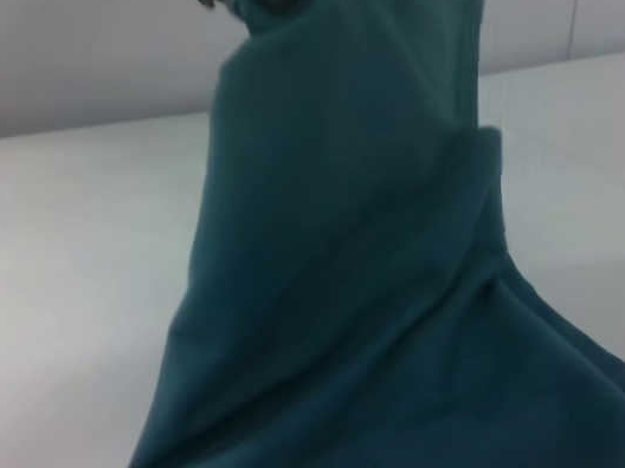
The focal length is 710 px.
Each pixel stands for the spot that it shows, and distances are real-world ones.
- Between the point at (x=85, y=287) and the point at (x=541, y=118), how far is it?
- That's roughly 17.7 inches.
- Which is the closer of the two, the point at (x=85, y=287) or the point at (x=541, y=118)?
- I'd say the point at (x=85, y=287).
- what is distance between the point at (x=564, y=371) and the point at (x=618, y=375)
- Roughly 1.0 inches in a straight line.
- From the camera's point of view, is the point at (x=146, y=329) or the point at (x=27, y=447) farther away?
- The point at (x=146, y=329) is more distant.
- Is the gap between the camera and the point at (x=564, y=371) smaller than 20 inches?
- Yes
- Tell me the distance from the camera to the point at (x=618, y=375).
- Roughly 13.0 inches from the viewpoint.
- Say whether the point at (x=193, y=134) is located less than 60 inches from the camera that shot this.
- Yes
